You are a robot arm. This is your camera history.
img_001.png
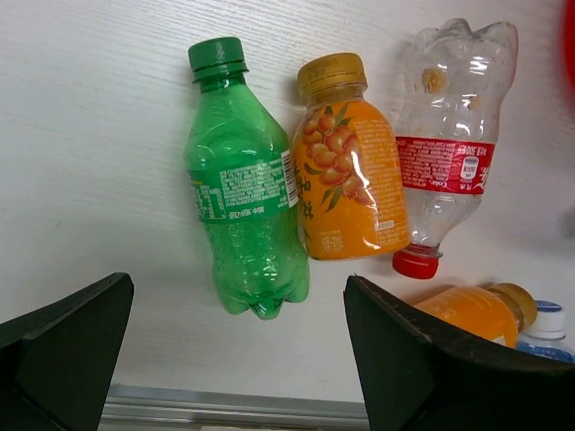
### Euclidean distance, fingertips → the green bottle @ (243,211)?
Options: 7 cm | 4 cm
7 cm

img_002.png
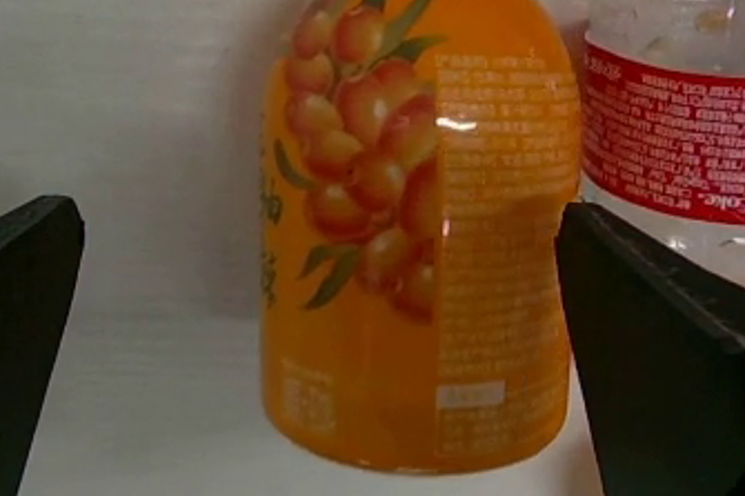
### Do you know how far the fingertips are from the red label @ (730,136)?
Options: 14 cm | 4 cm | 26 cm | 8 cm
8 cm

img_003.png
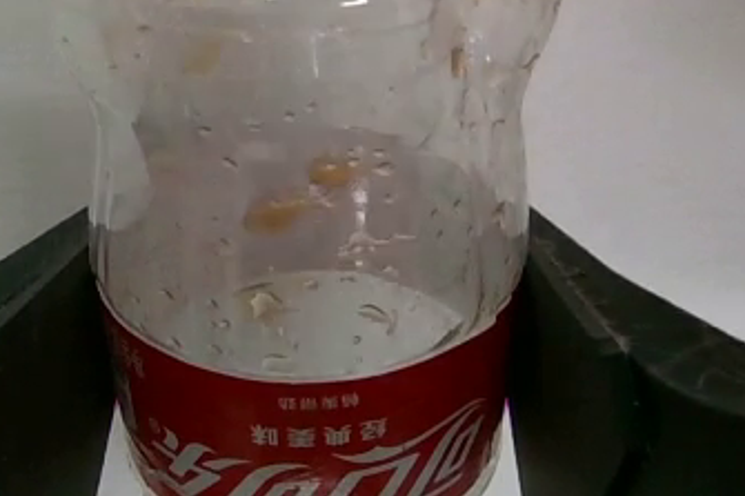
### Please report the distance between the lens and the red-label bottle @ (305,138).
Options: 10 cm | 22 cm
10 cm

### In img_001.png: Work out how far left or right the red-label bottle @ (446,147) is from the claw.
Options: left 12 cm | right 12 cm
right 12 cm

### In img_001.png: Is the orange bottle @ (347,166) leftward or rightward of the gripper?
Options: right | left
right

